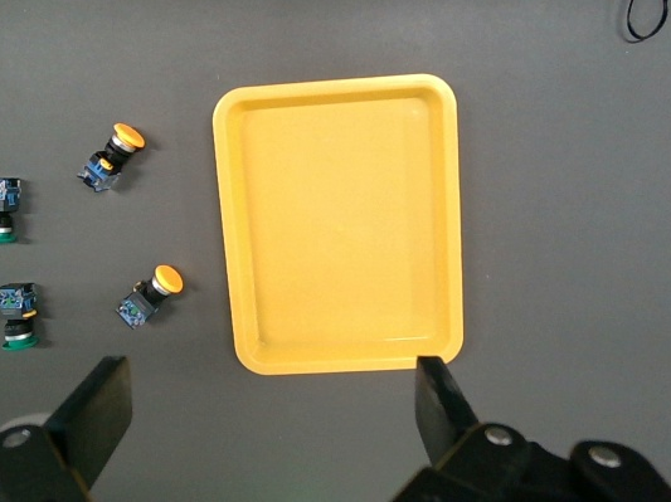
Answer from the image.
[request] For a 20 centimetres opening, is the yellow tray seen at [338, 169] narrow enough?
[reply] no
[request] So how far away from us is the yellow tray seen at [338, 169] in this picture? (in cm) Round it.
[reply] I'd estimate 57 centimetres.
